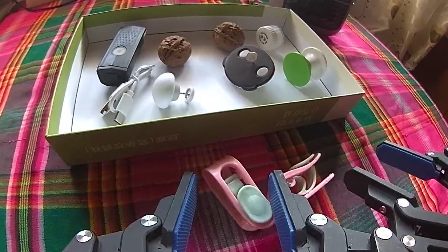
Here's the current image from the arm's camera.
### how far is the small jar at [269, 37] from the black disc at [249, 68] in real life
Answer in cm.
About 5.8 cm apart.

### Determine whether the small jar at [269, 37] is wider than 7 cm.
No

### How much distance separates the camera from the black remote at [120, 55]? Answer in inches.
The black remote at [120, 55] sits about 6.2 in away.

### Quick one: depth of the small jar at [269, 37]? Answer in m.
That's 0.219 m.

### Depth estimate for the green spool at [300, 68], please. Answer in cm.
The green spool at [300, 68] sits about 19.3 cm away.

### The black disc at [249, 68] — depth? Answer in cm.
Its depth is about 18.6 cm.

